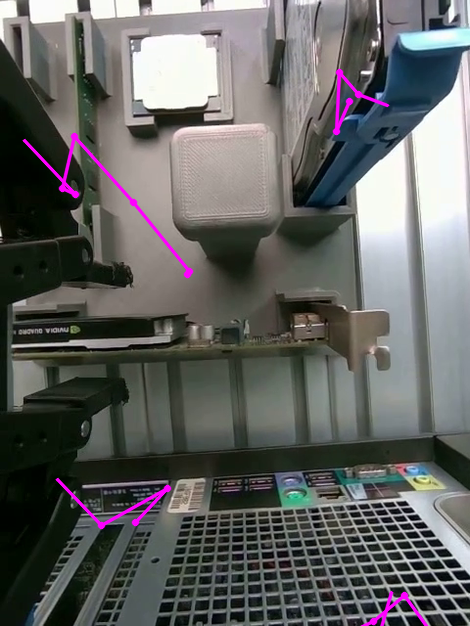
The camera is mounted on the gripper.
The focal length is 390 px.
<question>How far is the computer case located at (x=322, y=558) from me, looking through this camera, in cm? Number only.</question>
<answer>15.2</answer>
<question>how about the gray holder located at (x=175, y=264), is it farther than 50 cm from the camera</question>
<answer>no</answer>
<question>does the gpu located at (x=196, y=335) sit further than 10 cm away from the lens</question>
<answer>yes</answer>
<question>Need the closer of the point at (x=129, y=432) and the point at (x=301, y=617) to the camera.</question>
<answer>point at (x=301, y=617)</answer>
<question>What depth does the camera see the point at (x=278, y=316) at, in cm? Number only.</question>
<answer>23.7</answer>
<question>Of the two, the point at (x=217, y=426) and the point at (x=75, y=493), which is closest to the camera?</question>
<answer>point at (x=75, y=493)</answer>
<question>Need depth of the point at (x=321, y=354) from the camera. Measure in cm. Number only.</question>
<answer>24.6</answer>
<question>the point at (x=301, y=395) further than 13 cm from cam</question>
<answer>yes</answer>
